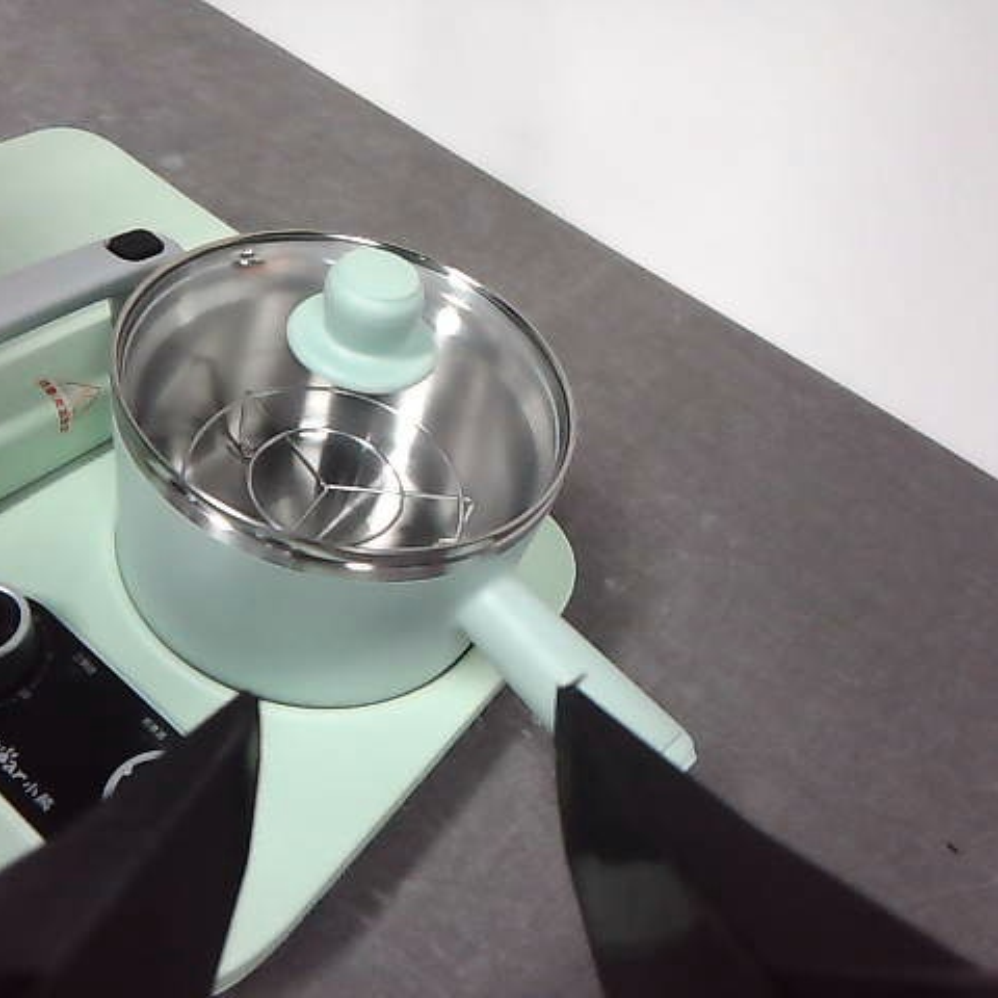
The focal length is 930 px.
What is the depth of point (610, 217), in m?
0.690
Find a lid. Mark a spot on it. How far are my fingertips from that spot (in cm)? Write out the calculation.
Where the fingertips would meet: at (413, 720), depth: about 12.3 cm
Lid: at (327, 445), depth: about 36.4 cm
Ahead = object depth - fingertip depth = 36.4 - 12.3 = 24.1 cm
Right of the fingertips: about -3.1 cm
Down from the fingertips: about -4.9 cm
Straight-line distance = sqrt(ahead^2 + right^2 + down^2) = sqrt(24.1^2 + (-3.1)^2 + (-4.9)^2) = 24.8 cm
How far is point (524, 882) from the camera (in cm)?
36.5
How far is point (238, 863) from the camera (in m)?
0.110
